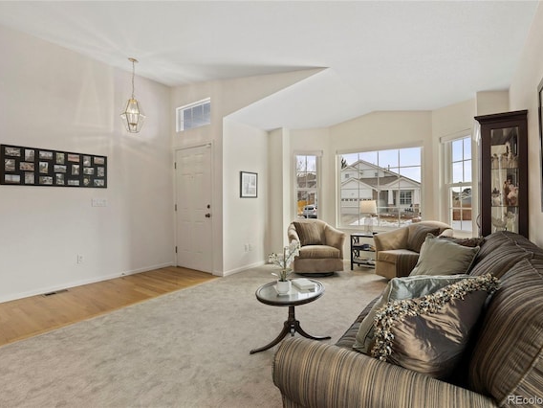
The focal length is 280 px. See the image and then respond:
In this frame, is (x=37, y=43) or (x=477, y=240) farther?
(x=37, y=43)

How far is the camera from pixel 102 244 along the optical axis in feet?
13.9

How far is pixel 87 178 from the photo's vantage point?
4.08m

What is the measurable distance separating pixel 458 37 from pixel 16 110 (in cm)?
504

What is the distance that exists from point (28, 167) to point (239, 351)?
3.52 meters

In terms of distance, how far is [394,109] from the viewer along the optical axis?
509 cm

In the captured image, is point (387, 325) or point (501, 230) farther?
point (501, 230)

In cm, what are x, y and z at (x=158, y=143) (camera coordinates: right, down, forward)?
(-200, -107, 498)

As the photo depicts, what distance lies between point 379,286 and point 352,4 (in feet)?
10.7

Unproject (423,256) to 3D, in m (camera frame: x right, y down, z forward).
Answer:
(1.27, 0.43, 2.41)

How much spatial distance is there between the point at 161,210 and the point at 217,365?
3.53 meters

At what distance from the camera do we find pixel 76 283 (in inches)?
155

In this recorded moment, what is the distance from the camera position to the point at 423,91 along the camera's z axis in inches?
164

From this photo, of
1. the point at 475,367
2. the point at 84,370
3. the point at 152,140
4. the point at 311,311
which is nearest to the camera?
the point at 475,367

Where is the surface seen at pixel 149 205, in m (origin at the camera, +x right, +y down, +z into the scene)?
(-2.10, 0.02, 4.85)

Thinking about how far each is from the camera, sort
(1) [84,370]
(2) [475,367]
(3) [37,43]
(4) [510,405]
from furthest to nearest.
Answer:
(3) [37,43]
(1) [84,370]
(2) [475,367]
(4) [510,405]

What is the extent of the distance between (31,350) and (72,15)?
3294 millimetres

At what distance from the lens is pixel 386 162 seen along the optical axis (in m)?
5.35

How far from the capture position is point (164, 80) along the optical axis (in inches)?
189

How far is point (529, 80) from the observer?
2.49m

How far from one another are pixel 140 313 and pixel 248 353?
56.3 inches

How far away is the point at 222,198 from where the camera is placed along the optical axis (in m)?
4.52

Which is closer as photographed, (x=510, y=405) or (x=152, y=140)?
(x=510, y=405)
